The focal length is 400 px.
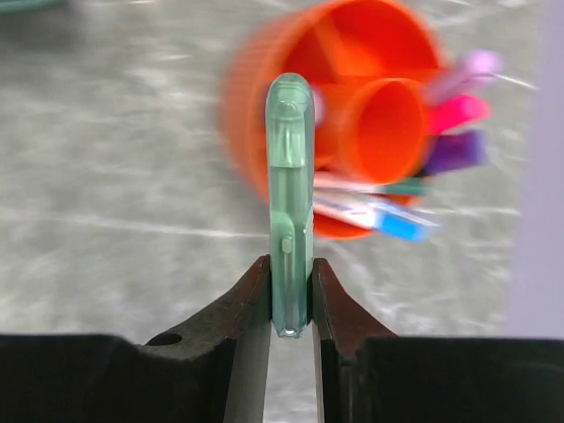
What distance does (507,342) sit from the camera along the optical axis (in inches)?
1.27

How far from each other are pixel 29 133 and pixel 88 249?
0.294 feet

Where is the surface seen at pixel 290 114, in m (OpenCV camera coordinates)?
(0.002, -0.025, 0.102)

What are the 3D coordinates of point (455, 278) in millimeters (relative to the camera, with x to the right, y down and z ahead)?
(214, 83, 478)

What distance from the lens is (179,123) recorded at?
0.299 metres

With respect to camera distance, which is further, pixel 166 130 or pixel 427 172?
pixel 166 130

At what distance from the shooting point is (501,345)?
0.032m

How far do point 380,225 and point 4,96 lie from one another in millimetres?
252

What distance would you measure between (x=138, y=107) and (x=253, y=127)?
10.9 cm

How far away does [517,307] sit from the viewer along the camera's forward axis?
517 millimetres

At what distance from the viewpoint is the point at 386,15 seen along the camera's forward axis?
0.798ft

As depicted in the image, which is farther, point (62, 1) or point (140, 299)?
point (140, 299)

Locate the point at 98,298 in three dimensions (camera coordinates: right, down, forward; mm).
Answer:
(-143, 68, 319)

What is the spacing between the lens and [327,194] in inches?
10.94

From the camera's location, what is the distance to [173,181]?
1.021ft

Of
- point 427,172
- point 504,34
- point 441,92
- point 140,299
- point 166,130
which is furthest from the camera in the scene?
point 504,34

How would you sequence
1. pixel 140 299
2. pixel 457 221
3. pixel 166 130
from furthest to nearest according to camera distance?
pixel 457 221 > pixel 140 299 > pixel 166 130

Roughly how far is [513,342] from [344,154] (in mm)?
196

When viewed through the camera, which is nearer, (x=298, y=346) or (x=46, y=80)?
(x=46, y=80)

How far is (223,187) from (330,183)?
101 millimetres

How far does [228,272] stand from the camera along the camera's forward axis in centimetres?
35.5

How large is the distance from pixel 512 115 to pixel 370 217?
0.272m

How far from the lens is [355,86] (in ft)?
0.725
